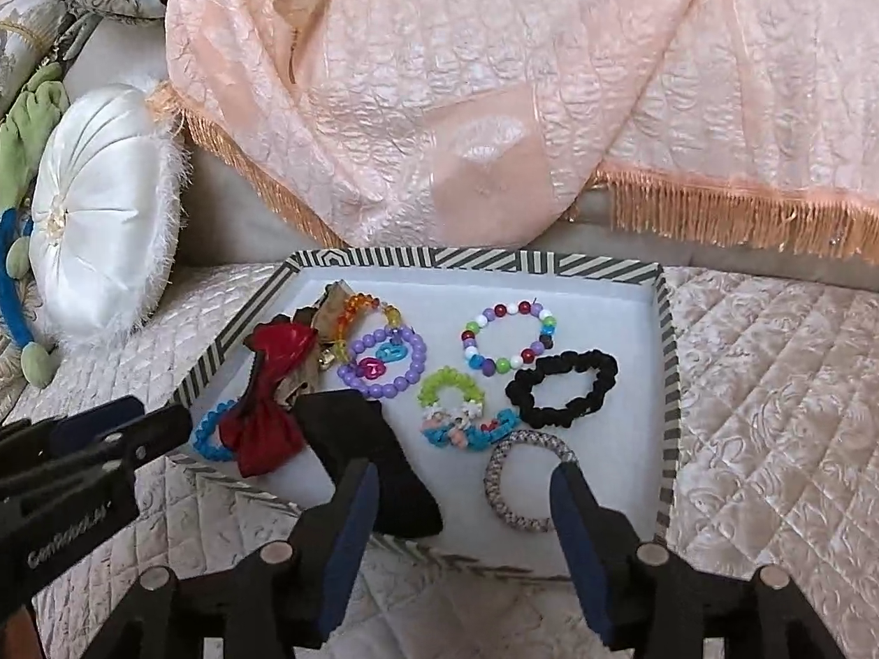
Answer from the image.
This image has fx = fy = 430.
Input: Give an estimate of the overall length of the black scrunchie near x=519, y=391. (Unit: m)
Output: 0.067 metres
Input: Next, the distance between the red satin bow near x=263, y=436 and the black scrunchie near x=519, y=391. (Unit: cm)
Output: 16.4 centimetres
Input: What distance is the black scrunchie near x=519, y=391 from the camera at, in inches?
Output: 10.1 inches
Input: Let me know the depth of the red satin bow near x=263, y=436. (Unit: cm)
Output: 24.9 centimetres
